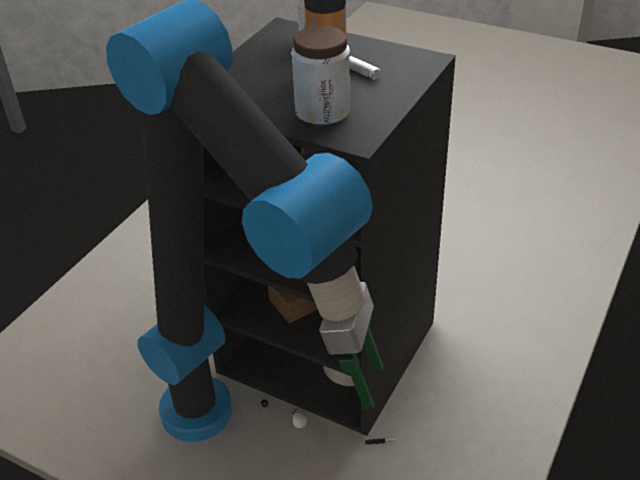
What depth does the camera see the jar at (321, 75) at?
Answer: Around 1.07 m
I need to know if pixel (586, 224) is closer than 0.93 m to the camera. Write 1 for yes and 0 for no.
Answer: 0
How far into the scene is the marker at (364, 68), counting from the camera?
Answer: Around 1.22 m
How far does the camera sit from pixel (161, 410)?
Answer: Around 1.48 m
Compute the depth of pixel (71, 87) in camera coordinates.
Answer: Around 4.05 m
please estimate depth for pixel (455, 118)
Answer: Around 2.26 m
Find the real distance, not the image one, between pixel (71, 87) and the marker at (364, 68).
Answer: Around 3.16 m
